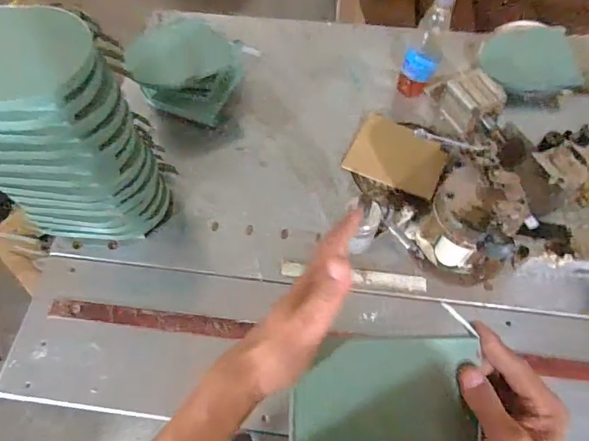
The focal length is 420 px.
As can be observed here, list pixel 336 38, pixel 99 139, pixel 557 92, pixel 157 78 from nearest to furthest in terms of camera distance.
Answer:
pixel 99 139, pixel 157 78, pixel 557 92, pixel 336 38

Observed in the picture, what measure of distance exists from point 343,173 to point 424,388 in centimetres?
49.0

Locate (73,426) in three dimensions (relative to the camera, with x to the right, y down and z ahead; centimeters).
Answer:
(-74.0, 69.3, 142.0)

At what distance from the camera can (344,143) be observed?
80.2cm

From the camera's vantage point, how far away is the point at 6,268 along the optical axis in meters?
1.552

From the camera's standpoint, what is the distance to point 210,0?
2.283 m

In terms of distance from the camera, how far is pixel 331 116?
827 mm

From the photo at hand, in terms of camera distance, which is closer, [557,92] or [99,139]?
[99,139]

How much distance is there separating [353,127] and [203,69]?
0.298 m

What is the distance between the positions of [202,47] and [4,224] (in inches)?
45.34

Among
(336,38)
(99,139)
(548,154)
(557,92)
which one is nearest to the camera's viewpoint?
(99,139)

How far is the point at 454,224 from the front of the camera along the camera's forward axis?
0.589 meters

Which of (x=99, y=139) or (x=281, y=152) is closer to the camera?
(x=99, y=139)

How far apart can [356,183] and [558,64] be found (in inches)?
19.10

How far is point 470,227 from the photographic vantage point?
583 mm

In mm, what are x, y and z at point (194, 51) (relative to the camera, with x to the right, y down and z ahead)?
(-179, -302, 758)

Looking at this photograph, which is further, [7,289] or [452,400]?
[7,289]

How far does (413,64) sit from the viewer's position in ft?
2.588

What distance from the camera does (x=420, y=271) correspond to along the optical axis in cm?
68.0

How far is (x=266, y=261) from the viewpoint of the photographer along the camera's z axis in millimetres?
686

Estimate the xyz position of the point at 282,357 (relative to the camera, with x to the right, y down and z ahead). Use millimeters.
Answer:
(-8, 93, 286)

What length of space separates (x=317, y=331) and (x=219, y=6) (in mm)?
2412

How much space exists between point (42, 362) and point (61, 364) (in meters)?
0.034
